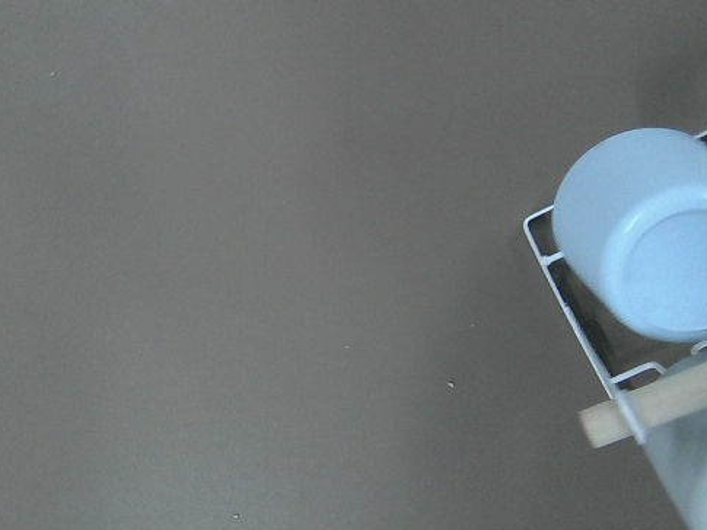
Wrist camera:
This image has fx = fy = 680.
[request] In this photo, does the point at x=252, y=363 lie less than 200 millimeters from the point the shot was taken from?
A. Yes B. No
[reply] B
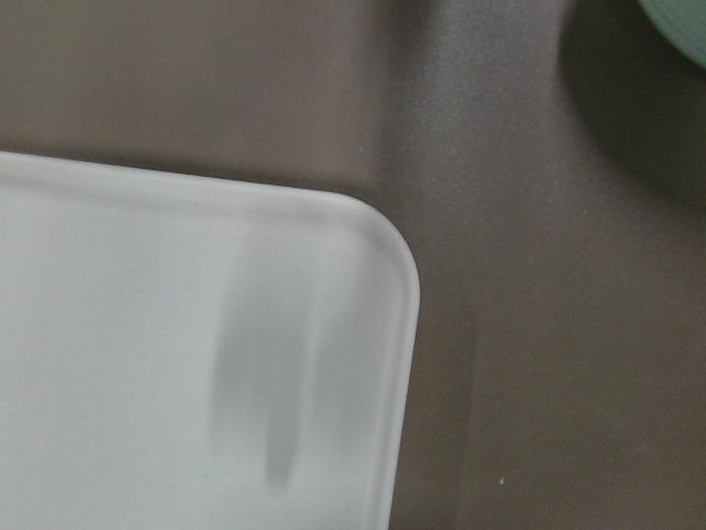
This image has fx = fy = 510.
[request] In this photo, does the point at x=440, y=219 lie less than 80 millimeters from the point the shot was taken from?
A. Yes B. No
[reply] B
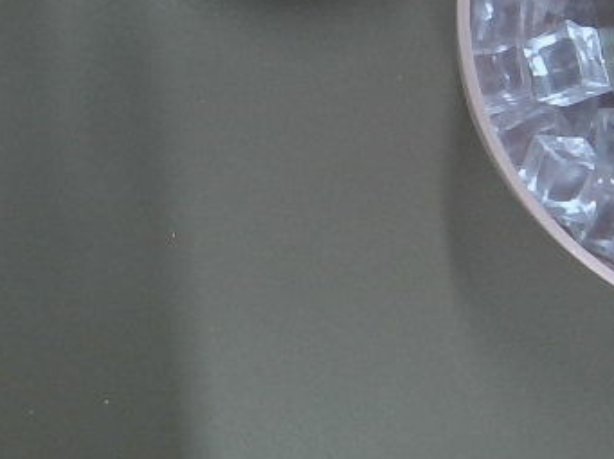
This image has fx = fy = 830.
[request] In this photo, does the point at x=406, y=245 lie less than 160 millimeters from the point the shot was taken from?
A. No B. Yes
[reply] A
